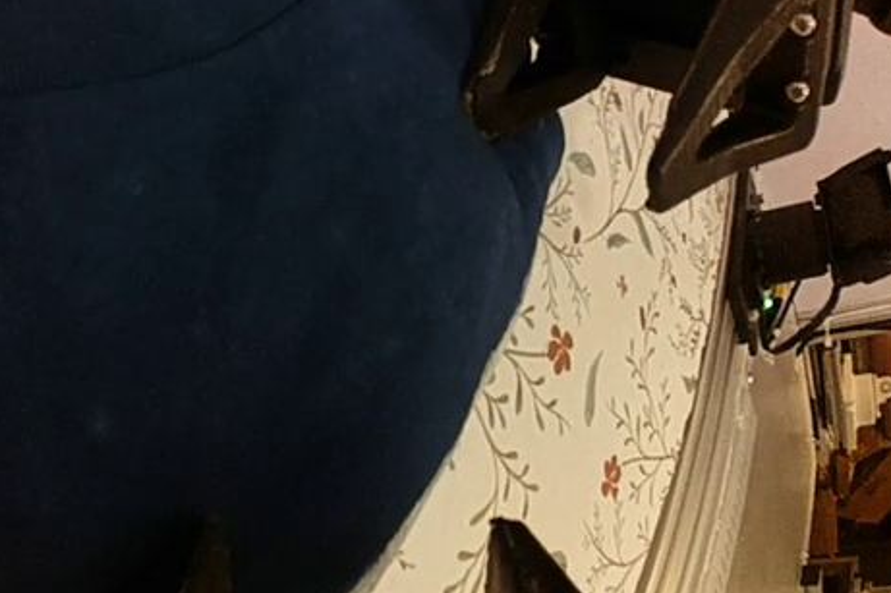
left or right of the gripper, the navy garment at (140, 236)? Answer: Left
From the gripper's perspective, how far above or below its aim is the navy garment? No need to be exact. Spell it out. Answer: Up: five centimetres
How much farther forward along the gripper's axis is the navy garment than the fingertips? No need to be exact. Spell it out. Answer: Two centimetres
